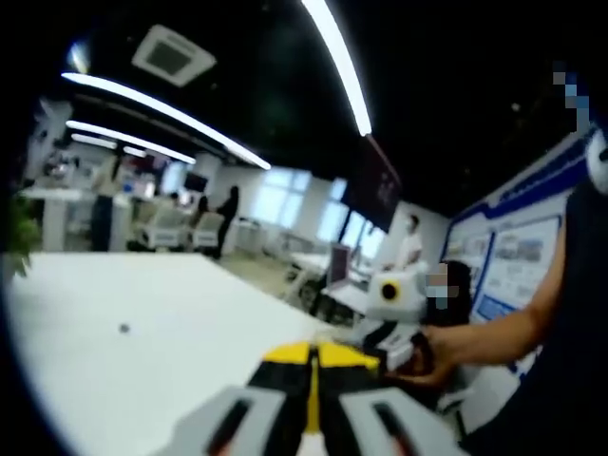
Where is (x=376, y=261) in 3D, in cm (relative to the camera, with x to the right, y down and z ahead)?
(127.3, 29.0, 396.0)

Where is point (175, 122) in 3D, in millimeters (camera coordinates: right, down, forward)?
(-3356, -3023, 3169)

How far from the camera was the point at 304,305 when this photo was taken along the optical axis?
237.4 cm

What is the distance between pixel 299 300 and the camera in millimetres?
2434

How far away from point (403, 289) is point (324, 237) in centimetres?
411.6

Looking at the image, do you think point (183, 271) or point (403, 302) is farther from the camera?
point (183, 271)

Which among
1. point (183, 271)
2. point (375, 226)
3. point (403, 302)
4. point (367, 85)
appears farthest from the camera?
point (367, 85)

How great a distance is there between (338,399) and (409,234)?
252.0cm

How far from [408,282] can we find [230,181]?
19.273 ft

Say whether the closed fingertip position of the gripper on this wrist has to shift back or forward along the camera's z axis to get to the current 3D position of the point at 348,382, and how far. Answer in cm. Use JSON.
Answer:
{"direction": "back", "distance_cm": 6.3}

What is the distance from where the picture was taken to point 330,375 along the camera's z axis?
6.7 cm

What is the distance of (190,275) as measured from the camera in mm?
803

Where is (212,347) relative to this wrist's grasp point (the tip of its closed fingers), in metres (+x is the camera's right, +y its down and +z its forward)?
(-0.271, 0.215, 0.308)

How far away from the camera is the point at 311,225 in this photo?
4434 millimetres

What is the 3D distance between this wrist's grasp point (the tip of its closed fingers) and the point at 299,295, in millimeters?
2421

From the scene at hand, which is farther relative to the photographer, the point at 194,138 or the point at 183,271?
the point at 194,138

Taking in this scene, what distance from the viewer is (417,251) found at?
6.932 ft

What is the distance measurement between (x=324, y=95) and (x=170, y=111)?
2.713 m

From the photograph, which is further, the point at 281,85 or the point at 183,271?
the point at 281,85

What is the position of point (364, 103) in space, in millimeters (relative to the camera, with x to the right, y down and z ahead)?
(486, -1420, 1533)

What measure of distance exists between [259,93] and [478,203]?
3.795 m

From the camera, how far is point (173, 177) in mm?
4299

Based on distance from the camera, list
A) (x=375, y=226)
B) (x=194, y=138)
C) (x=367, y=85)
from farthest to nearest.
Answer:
(x=194, y=138), (x=367, y=85), (x=375, y=226)

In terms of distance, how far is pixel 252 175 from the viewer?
197.01 inches

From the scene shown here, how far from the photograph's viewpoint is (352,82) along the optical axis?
4.204ft

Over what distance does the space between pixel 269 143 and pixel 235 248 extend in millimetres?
2473

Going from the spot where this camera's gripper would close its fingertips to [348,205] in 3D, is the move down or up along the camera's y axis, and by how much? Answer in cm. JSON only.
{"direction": "up", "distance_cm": 22.3}
